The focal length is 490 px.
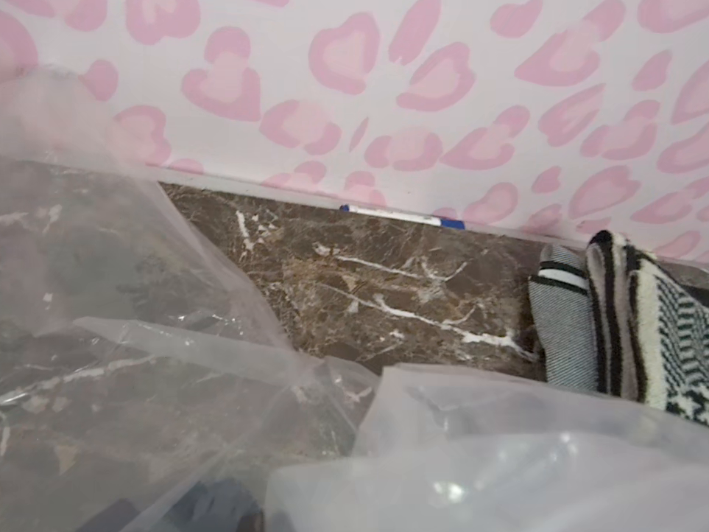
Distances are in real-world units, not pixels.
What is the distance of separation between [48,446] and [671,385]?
0.45 meters

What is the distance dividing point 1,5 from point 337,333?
326 millimetres

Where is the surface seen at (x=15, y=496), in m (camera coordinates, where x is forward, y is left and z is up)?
(0.238, 0.183, -0.116)

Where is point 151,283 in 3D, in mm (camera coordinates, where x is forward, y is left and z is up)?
(344, 152, -12)

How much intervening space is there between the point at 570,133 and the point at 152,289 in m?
0.42

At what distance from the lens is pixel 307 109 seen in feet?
1.39

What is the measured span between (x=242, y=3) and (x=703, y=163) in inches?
20.48

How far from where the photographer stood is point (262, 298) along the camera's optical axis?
1.254ft

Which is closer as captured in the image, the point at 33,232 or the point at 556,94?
the point at 33,232

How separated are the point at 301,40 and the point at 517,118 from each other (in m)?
0.22

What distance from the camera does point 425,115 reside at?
1.512ft

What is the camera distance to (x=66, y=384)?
11.02 inches

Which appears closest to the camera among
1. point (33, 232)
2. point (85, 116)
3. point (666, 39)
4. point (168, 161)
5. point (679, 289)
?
point (33, 232)

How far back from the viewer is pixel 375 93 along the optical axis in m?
0.43

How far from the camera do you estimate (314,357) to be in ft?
1.22

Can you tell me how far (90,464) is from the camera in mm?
264

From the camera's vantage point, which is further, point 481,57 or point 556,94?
point 556,94

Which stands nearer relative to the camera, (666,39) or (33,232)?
(33,232)

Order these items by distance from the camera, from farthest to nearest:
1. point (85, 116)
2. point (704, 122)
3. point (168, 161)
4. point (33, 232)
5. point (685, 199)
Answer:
point (685, 199), point (704, 122), point (168, 161), point (85, 116), point (33, 232)

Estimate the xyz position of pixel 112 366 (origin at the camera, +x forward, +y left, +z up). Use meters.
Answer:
(0.299, 0.159, -0.061)

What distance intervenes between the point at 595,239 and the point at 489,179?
11.6cm

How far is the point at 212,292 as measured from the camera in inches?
14.33

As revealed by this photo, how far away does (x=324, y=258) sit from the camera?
436 mm
